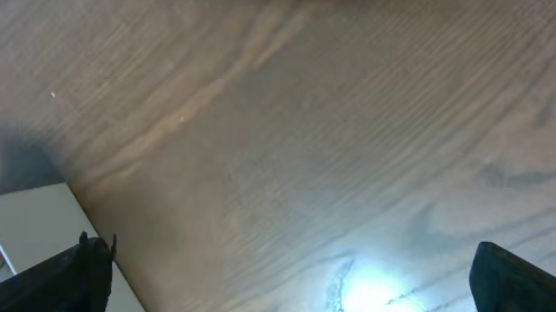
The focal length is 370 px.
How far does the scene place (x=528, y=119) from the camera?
269 millimetres

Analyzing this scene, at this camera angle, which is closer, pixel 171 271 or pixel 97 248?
pixel 97 248

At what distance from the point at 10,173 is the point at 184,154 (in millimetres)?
207

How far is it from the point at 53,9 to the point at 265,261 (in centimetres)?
32.7

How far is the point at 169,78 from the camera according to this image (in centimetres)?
34.2

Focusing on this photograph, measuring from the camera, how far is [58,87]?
1.229 ft

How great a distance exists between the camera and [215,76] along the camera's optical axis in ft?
1.082

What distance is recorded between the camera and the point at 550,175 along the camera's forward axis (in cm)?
26.8

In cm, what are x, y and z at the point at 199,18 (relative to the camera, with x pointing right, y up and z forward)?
(-7.1, 12.5, 32.9)

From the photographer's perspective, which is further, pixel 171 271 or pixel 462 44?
pixel 171 271

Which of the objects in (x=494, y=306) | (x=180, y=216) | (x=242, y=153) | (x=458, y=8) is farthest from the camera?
(x=180, y=216)

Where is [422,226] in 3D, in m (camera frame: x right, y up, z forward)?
(0.117, -0.057, 0.296)

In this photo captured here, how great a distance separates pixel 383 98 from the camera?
29.5 cm

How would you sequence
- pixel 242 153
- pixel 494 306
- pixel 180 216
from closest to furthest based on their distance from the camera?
pixel 494 306, pixel 242 153, pixel 180 216

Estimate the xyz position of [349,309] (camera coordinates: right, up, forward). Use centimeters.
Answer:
(6.1, -13.1, 31.8)

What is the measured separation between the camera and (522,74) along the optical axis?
0.874ft

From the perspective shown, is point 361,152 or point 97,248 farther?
point 361,152

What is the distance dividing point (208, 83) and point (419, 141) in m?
0.189

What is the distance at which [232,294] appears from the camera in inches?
13.58

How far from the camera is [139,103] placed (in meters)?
0.352

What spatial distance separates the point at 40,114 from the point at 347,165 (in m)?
0.317

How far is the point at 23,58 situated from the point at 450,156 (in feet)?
1.397

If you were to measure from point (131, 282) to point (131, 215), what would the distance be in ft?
0.219
